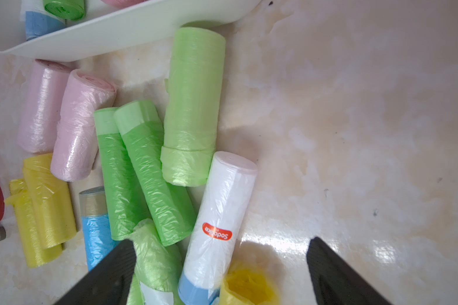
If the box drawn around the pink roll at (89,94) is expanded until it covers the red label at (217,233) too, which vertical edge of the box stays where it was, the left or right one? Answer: left
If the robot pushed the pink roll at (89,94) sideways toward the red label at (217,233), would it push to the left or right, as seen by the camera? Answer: right
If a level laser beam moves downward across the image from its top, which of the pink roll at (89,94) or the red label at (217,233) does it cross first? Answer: the pink roll
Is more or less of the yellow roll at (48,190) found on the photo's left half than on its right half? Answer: more
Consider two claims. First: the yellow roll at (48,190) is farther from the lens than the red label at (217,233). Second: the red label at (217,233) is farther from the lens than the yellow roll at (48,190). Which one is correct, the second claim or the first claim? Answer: the first claim
